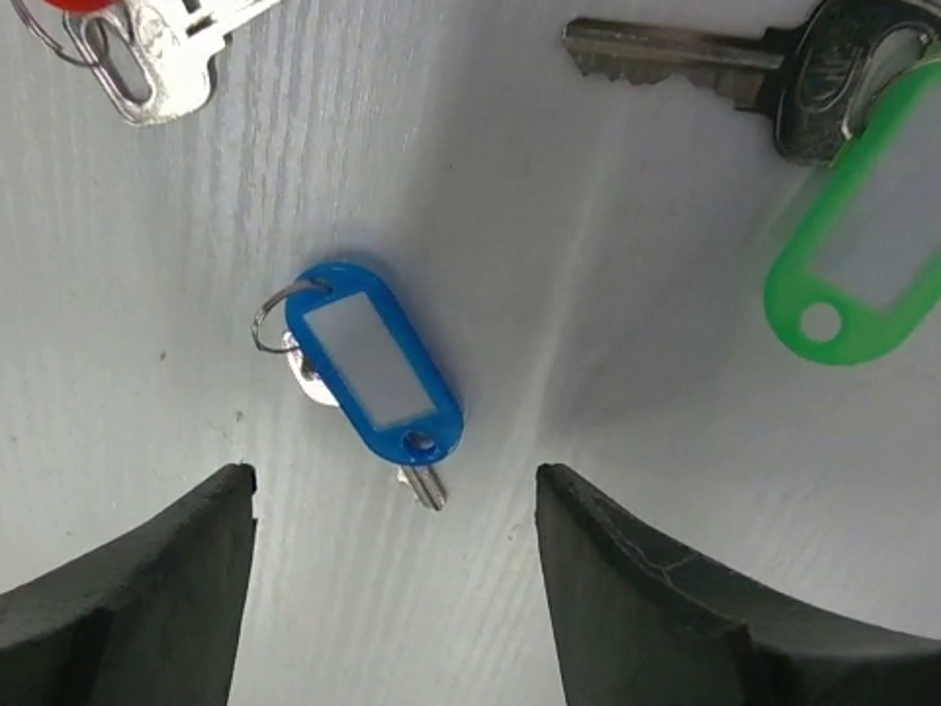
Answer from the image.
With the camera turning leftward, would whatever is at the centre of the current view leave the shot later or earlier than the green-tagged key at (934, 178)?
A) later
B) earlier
A

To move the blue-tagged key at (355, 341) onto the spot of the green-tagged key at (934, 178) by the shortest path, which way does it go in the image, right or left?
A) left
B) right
B

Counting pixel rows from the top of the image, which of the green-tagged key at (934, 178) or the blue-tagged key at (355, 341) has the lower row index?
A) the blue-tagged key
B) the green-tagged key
B

